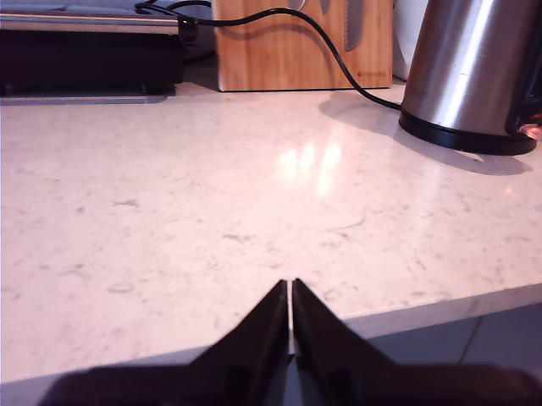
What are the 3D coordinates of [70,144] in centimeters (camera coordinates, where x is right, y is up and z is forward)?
(-19.2, 6.1, 35.2)

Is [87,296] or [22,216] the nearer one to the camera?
[87,296]

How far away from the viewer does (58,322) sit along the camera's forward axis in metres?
0.175

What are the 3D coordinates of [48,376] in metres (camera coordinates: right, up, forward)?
(-0.092, -0.066, 0.153)

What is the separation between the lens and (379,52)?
63.0 cm

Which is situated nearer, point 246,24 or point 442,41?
point 442,41

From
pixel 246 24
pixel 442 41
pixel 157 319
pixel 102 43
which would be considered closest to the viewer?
pixel 157 319

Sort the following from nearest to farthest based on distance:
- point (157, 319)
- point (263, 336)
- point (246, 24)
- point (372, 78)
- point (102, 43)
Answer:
1. point (263, 336)
2. point (157, 319)
3. point (102, 43)
4. point (246, 24)
5. point (372, 78)

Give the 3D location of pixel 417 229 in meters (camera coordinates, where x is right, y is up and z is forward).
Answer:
(0.095, -0.013, 0.266)

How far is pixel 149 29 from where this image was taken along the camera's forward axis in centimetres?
41.4

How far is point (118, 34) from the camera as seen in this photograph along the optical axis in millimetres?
446

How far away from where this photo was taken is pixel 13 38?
41.3cm

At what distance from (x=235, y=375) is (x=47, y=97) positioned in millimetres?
522

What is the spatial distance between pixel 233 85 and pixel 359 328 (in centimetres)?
45.7

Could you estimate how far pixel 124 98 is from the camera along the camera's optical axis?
491mm

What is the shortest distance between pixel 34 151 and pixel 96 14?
0.173 metres

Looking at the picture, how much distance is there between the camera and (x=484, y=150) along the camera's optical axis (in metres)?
0.398

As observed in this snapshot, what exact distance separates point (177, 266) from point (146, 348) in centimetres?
5.6

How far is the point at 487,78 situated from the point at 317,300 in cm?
35.2

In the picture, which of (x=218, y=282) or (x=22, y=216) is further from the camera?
(x=22, y=216)

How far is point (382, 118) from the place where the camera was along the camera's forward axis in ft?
1.615

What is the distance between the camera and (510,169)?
0.371m

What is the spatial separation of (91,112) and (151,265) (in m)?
0.298
